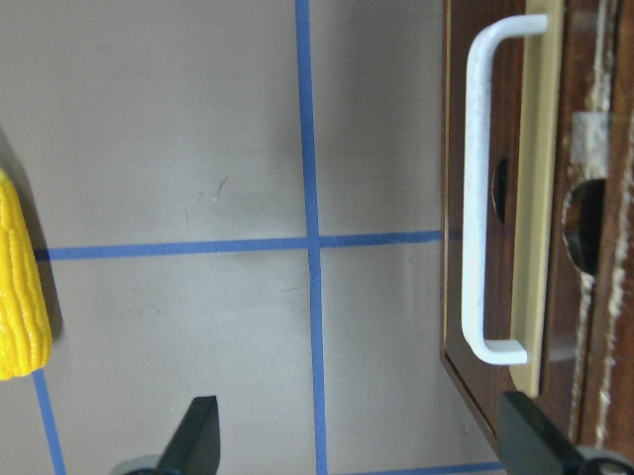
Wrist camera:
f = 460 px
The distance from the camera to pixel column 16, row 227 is 33.8 cm.
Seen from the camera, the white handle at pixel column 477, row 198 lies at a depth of 22.0 cm.
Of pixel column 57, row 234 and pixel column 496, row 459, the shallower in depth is pixel column 57, row 234.
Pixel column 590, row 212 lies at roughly 18.7 cm from the camera.
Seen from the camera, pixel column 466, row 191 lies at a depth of 22.5 cm.
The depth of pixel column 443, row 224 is 37.8 cm.
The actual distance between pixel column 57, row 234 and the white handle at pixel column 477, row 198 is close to 32.4 cm.
